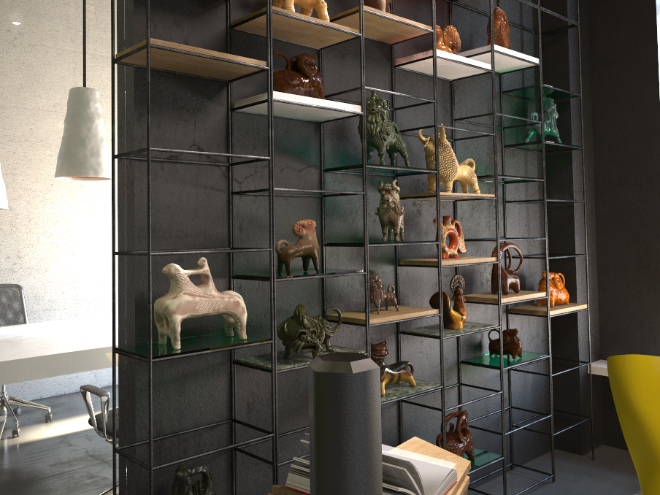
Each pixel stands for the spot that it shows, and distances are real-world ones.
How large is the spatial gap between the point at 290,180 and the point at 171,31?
0.78 meters

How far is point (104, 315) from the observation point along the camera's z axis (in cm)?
230

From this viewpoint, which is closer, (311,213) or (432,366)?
(311,213)

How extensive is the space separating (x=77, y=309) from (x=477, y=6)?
283cm

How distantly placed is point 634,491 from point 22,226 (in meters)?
3.38

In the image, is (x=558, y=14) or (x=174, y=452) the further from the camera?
(x=558, y=14)

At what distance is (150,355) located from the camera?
2057mm

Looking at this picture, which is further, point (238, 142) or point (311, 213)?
point (311, 213)

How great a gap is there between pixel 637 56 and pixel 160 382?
11.7 ft

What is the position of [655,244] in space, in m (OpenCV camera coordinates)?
(2.05, -0.02, 4.09)

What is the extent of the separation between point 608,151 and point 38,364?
3.67 metres

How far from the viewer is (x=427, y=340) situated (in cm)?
343

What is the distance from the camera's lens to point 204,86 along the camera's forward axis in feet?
8.15

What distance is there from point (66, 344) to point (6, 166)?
2.05 feet

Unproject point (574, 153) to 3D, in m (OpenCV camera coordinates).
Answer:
(1.58, -0.61, 4.16)

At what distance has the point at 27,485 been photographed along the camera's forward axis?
2.14 meters

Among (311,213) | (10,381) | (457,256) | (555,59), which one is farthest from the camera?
(555,59)

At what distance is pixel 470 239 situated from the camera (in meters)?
3.53

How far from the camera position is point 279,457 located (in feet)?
9.07

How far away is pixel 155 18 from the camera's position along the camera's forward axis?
7.68 ft

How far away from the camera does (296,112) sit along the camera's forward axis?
104 inches

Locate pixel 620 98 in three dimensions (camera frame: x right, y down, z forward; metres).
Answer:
(1.90, -0.98, 4.20)

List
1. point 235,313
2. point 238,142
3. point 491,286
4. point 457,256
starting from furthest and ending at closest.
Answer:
point 491,286, point 457,256, point 238,142, point 235,313
